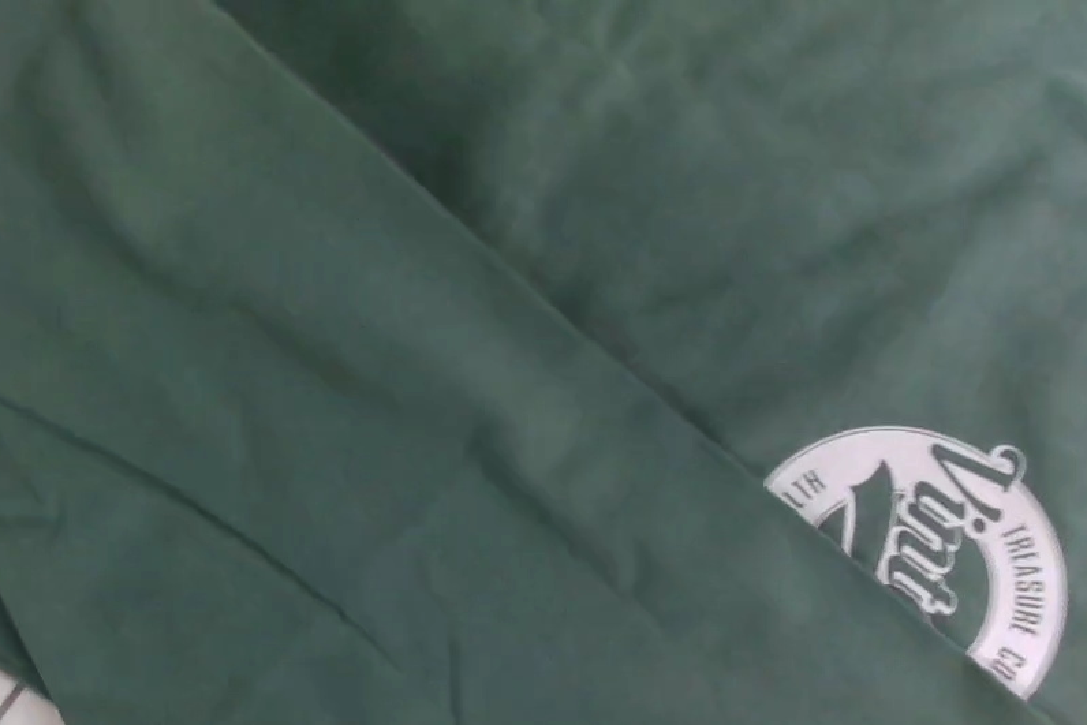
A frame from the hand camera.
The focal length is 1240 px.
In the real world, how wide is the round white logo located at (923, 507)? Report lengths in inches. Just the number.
1.9

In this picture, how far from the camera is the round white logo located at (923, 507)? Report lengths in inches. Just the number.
12.4

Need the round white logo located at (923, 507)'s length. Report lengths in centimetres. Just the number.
6.9

